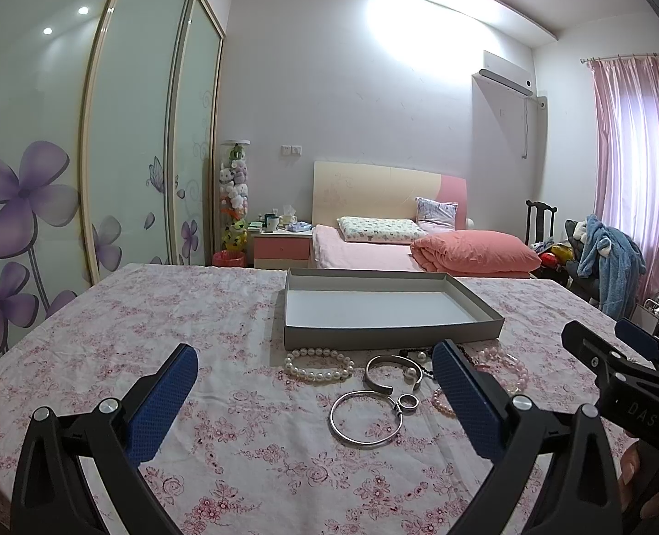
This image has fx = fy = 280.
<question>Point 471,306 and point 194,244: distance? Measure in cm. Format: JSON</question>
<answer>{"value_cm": 193.6}</answer>
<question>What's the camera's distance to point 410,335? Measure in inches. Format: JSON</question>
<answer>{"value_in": 13.6}</answer>
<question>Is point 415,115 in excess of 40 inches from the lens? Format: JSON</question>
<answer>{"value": true}</answer>
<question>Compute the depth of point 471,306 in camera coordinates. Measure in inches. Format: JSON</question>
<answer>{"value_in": 18.0}</answer>
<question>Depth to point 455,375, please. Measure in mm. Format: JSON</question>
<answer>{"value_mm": 90}</answer>
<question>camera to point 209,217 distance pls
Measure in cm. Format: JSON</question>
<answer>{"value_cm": 225.3}</answer>
